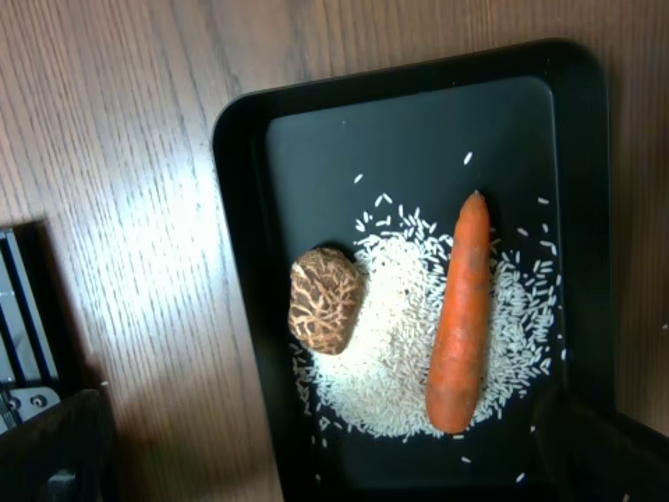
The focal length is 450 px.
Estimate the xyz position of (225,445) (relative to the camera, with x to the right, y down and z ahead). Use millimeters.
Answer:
(-78, 138, 319)

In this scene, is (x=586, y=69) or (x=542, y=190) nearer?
(x=586, y=69)

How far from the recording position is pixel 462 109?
0.797ft

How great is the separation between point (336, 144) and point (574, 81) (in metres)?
0.122

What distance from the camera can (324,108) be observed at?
0.818 ft

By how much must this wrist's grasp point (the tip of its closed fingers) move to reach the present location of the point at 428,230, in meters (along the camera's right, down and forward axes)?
(0.056, -0.045, 0.164)

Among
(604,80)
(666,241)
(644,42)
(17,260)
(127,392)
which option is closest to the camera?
(604,80)

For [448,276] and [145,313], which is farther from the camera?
[145,313]

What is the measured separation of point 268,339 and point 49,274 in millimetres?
161

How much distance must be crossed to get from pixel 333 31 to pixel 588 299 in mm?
197

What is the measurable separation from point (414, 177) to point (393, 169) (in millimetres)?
13

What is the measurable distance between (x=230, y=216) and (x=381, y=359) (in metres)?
0.125

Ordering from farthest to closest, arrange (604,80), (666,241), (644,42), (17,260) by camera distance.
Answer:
(17,260) → (666,241) → (644,42) → (604,80)

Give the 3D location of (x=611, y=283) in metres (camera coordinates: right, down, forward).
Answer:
(0.133, 0.016, 0.219)

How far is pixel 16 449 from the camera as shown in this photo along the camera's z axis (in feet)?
0.215

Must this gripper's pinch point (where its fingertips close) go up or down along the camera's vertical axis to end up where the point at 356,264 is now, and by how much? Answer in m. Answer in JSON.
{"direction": "up", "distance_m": 0.026}

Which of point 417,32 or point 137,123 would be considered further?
point 137,123

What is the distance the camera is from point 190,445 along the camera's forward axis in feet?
1.060

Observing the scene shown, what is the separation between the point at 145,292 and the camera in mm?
296

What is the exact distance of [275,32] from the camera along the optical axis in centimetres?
24.8

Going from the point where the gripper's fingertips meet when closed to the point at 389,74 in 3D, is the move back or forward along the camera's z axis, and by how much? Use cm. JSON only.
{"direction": "forward", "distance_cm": 11.9}

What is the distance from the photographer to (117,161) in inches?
10.92

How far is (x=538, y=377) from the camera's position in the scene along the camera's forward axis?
27.4cm

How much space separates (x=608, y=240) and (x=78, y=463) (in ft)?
0.736

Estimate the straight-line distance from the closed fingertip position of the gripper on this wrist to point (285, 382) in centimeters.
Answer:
19.6

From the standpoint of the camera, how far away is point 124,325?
0.305 meters

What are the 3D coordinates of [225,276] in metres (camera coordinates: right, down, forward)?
(-0.070, 0.016, 0.287)
